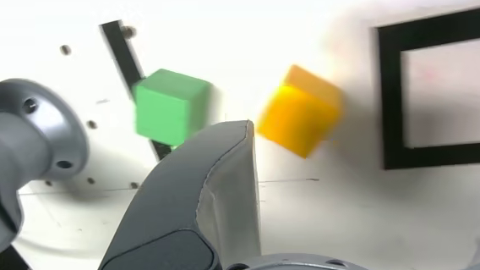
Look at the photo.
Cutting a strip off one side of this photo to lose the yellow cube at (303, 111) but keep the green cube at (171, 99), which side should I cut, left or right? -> right
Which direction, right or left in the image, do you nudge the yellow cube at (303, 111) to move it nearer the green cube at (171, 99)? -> left
